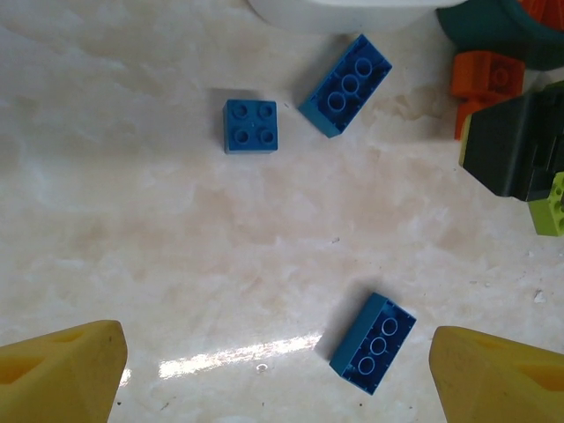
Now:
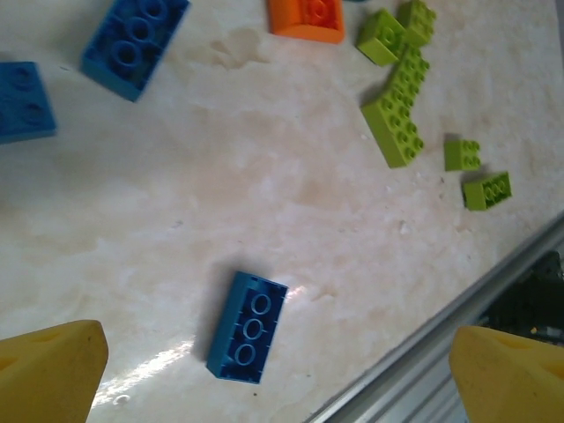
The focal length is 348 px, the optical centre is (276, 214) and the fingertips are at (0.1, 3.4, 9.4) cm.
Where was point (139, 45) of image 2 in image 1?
[346, 96]
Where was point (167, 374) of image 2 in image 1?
[298, 360]
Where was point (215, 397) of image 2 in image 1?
[328, 394]
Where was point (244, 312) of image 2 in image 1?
[374, 329]
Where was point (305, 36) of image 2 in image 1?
[480, 98]
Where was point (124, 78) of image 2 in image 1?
[330, 120]
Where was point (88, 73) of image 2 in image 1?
[302, 111]
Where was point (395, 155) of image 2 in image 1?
[546, 223]
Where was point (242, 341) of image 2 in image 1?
[367, 353]
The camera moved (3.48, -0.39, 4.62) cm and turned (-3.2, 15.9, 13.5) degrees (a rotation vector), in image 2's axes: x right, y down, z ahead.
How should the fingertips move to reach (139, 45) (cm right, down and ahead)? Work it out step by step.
Match in image 1: (346, 96)
Lens distortion: small
Corrected for the turn = (346, 96) rotated by (3.2, -15.9, -13.5) degrees = (218, 73)
Disparity in x = 218 − 139 = 79 px
Pixels from centre = 218 − 276 = -58 px
Depth = (focal length × move right − pixels from centre × move ahead) / disparity = (348 × 3.48 − (-58) × 4.62) / 79 = (1211.04 − (-267.96)) / 79 = 1479 / 79 = 18.7 cm
Right of the camera = (x − centre x) × depth / focal length = (139 − 276) × 18.7 / 348 = -7.4 cm
Down from the camera = (y − centre y) × depth / focal length = (45 − 214) × 18.7 / 348 = -9.1 cm
From the fingertips = (right, down, depth) − fingertips = (-7.4, -9.1, 18.7) − (0.1, 3.4, 9.4) = (-7.5, -12.5, 9.3) cm
Is that point where the fingertips would close? no
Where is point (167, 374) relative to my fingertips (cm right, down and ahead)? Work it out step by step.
Match in image 1: (298, 360)
Lens distortion: small
Corrected for the turn = (298, 360) rotated by (3.2, -15.9, -13.5) degrees = (233, 341)
Disparity in x = 233 − 167 = 66 px
Pixels from centre = 233 − 276 = -43 px
Depth = (focal length × move right − pixels from centre × move ahead) / disparity = (348 × 3.48 − (-43) × 4.62) / 66 = (1211.04 − (-198.66)) / 66 = 1409.7 / 66 = 21.4 cm
Right of the camera ≈ -6.7 cm
Down from the camera ≈ 10.0 cm
From the fingertips = (right, down, depth) − fingertips = (-6.7, 10.0, 21.4) − (0.1, 3.4, 9.4) = (-6.8, 6.6, 12.0) cm
Is that point where the fingertips would close? no
